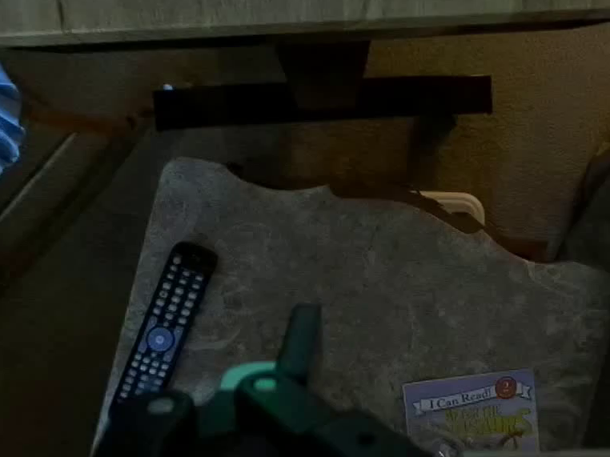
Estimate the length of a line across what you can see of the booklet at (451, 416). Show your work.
Physical size ≈ 15.5 cm
Endpoints: (405, 420), (536, 409)
Size in pixels = √((536 − 405)² + (420 − 409)²) = 131 px
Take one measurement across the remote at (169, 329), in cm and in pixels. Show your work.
Physical size ≈ 4.7 cm
Endpoints: (144, 320), (185, 336)
Size in pixels = √((185 − 144)² + (336 − 320)²) = 44 px
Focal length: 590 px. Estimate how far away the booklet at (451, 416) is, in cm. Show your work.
Distance = focal length × physical size ÷ size in pixels = 590 × 15.5 ÷ 131 = 69.8 cm
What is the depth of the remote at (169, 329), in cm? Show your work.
Distance = focal length × physical size ÷ size in pixels = 590 × 4.7 ÷ 44 = 63.0 cm
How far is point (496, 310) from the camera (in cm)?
67.6
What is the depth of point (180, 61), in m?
1.26
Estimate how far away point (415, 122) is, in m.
1.29
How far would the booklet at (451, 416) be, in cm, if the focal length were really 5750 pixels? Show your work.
Distance = focal length × physical size ÷ size in pixels = 5750 × 15.5 ÷ 131 = 680.3 cm
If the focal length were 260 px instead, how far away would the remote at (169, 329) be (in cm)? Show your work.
Distance = focal length × physical size ÷ size in pixels = 260 × 4.7 ÷ 44 = 27.8 cm
